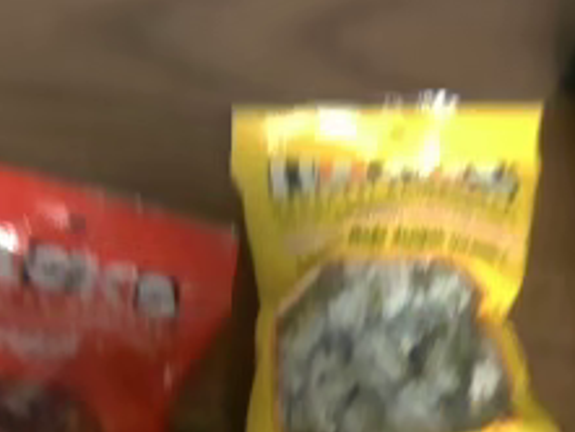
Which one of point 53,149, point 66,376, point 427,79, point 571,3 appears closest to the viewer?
point 66,376

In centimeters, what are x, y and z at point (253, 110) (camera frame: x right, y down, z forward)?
(-1.5, -4.3, 35.7)

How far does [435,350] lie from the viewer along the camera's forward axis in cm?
26.6

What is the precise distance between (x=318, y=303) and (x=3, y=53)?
0.18 metres

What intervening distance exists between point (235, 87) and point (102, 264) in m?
0.12

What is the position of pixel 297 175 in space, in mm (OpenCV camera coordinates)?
(3, -14, 307)

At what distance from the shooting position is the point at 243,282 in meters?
0.32

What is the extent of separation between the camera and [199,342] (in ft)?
0.92

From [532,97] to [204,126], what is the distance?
0.14 metres

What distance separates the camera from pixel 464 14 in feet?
1.30

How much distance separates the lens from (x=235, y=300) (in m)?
0.31

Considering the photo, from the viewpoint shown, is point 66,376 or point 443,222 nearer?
point 66,376

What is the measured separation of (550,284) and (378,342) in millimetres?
95

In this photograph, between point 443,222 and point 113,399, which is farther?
point 443,222

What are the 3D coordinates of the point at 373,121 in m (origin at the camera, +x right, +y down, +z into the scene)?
(0.031, -0.035, 0.321)

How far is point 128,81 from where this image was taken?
0.36 metres

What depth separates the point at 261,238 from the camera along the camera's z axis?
0.967ft

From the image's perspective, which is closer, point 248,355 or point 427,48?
point 248,355

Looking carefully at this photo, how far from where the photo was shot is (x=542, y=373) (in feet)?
1.02

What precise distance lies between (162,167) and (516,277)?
141 mm

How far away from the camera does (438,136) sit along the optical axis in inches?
12.48

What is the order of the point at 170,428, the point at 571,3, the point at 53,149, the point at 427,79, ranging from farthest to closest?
1. the point at 571,3
2. the point at 427,79
3. the point at 53,149
4. the point at 170,428

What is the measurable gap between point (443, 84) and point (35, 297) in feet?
0.67
